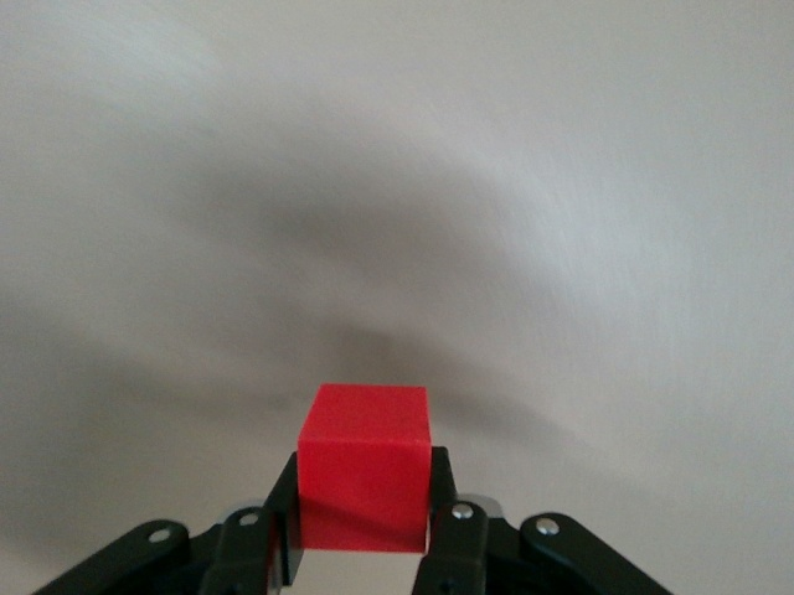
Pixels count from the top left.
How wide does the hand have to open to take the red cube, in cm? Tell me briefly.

A grasp on the red cube requires a jaw opening of about 3.5 cm.

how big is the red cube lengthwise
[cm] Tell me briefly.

End to end, the red cube spans about 4.9 cm.

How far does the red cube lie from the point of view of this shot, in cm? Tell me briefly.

The distance between the lens and the red cube is 12.5 cm.

